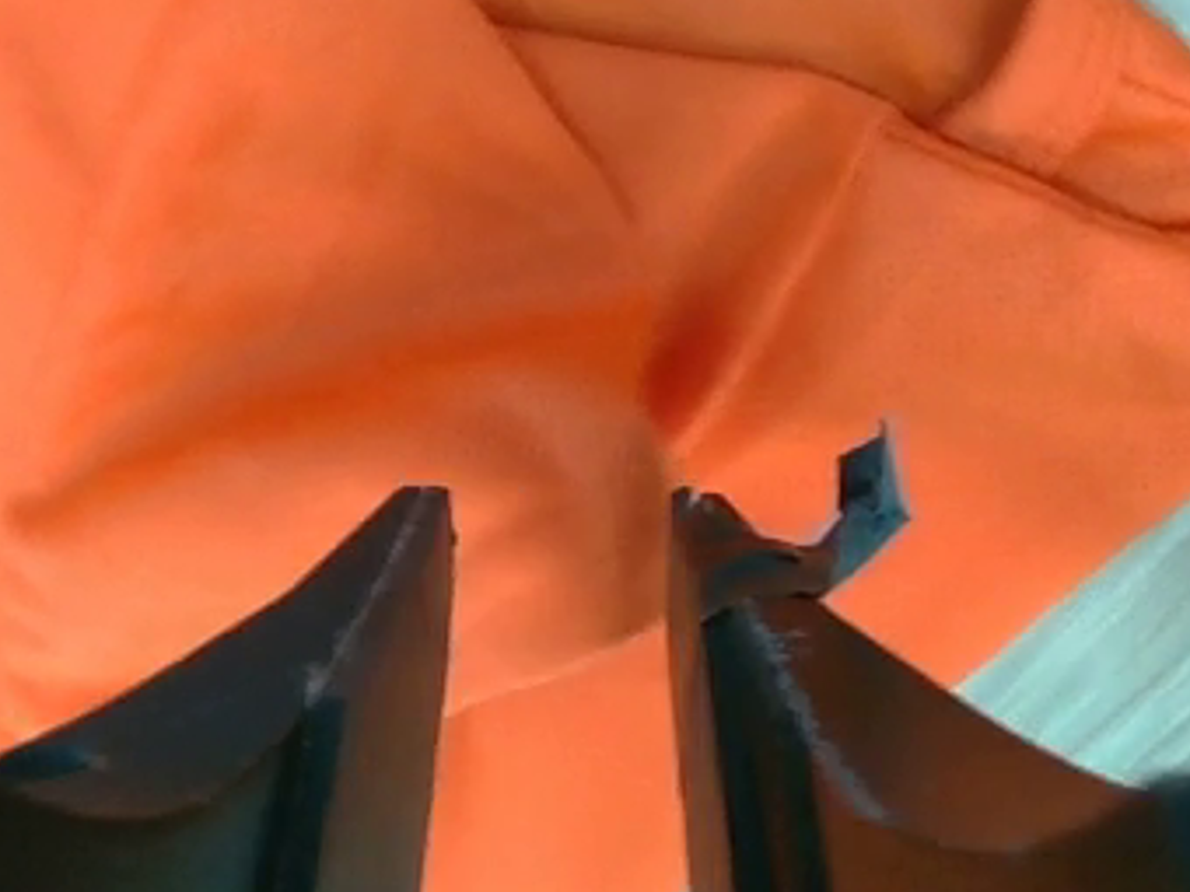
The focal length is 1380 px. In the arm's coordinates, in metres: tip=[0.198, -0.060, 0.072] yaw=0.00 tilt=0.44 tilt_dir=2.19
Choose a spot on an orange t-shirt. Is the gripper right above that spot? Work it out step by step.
Orange t-shirt: pixel (134, 159)
Spot straight below the gripper: (657, 301)
Gap right in the image ≈ -0.078 m
Gap up in the image ≈ 0.014 m
Image right, in the arm's axes = (cos(yaw), sin(yaw)) = (cos(0.00), sin(0.00)) = (1.000, 0.000)
Image up, in the arm's axes = (-sin(yaw), cos(yaw)) = (0.000, 1.000)
Move = gap right × image right + gap up × image up = -0.078 × (1.000, 0.000) + 0.014 × (0.000, 1.000) = (-0.078, 0.014) m
New position = tip + move = (0.198, -0.060) + (-0.078, 0.014) = (0.120, -0.046) m
Length of the move = √((-0.078)² + 0.014²) = 0.079 m
Lined up (within 0.02 m)? 0.079 ≥ 0.02, so no
